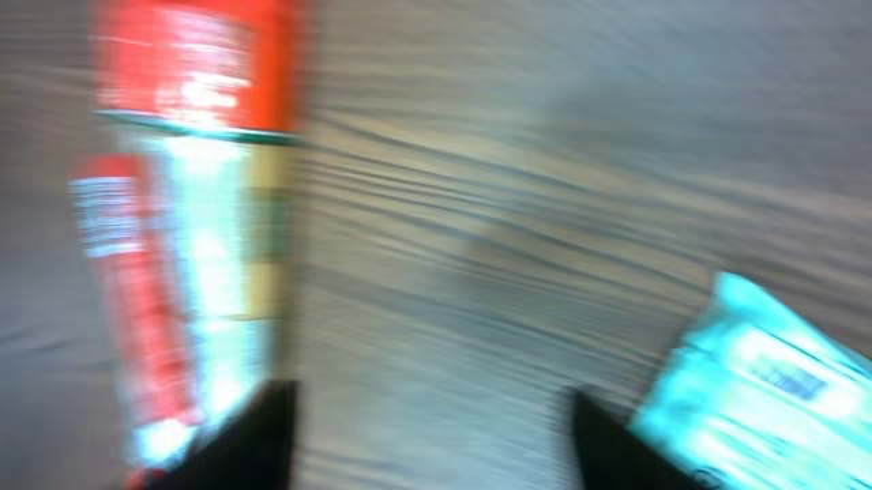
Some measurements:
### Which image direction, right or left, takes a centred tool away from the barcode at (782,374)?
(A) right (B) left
B

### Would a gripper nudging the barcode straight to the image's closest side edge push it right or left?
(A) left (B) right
B

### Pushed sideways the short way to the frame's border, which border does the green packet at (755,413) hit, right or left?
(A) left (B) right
B

